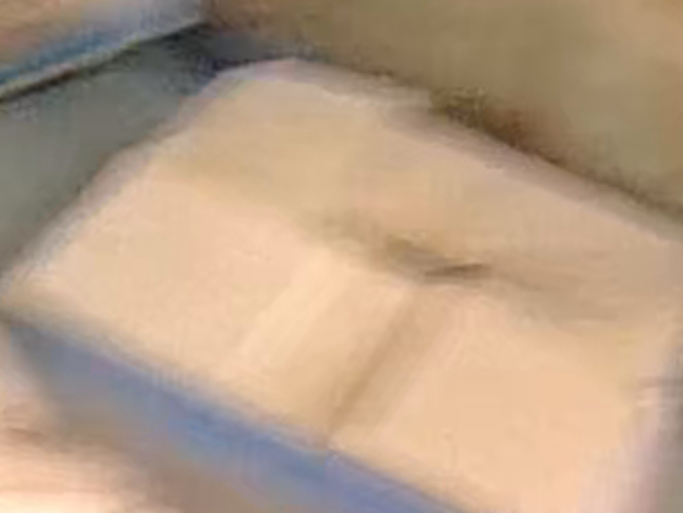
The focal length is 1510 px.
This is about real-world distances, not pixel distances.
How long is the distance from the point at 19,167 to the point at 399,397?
1.090m

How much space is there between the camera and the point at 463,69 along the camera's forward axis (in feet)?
6.003

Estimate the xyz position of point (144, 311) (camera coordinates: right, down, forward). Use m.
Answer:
(-0.197, 0.055, 1.527)

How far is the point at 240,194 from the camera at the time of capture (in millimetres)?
1644

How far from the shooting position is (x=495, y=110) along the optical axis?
1.821 m

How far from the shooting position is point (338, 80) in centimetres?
177.8

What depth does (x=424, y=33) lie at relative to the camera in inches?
73.17

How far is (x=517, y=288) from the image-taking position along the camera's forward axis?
4.973 ft

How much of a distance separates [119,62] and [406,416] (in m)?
1.035

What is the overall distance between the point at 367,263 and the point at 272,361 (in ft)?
0.538

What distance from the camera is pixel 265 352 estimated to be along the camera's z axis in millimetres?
1471

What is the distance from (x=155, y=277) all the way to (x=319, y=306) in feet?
0.592

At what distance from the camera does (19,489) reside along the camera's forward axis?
36.47 inches

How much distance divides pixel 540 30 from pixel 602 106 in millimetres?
114

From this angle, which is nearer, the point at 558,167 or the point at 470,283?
the point at 470,283

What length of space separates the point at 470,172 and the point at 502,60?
0.218 meters

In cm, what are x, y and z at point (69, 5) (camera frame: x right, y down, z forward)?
(-38.9, -35.8, 221.3)

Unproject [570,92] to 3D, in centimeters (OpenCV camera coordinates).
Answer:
(26.8, -19.2, 177.0)

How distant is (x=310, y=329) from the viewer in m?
1.485
